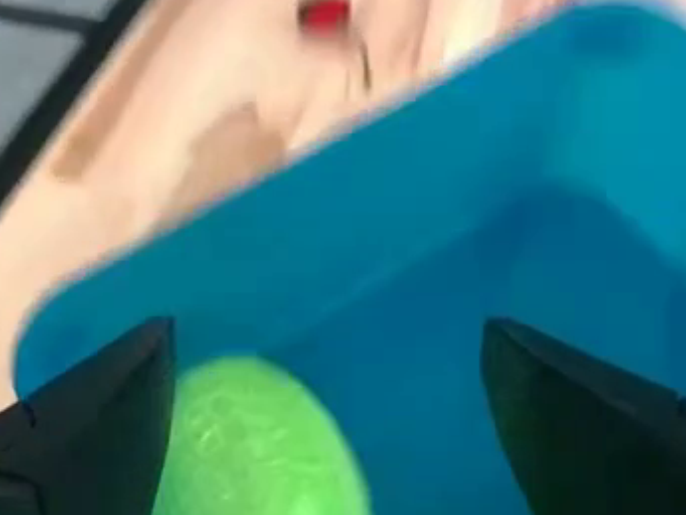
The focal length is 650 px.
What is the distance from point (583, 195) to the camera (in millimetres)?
219

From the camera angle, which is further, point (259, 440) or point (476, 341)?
point (476, 341)

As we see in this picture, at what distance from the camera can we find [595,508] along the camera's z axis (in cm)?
8.0

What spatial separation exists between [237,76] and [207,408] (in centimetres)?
16.1

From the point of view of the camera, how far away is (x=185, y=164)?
242 mm

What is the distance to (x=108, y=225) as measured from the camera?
0.755 ft

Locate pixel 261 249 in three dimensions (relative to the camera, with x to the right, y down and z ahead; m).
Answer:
(-0.021, -0.002, 0.163)

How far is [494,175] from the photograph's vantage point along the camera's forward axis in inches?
8.03

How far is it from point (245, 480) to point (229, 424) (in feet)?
0.044

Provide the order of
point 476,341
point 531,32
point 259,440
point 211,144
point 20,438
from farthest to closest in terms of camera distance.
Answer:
point 211,144, point 476,341, point 531,32, point 259,440, point 20,438

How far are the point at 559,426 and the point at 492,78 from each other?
0.110m

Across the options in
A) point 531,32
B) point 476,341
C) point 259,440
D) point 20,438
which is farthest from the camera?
point 476,341

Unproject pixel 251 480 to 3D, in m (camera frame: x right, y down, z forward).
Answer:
(-0.019, 0.047, 0.136)

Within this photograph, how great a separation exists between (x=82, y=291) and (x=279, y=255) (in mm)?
52

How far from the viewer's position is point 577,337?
0.196m

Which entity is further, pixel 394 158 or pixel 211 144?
pixel 211 144

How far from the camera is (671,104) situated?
0.578 ft

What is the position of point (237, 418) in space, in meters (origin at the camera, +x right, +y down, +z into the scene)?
(-0.024, 0.036, 0.145)

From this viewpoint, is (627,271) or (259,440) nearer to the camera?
(259,440)

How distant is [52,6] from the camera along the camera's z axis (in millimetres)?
1593

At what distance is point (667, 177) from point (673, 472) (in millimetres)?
143

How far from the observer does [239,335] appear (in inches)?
7.18

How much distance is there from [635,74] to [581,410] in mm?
130
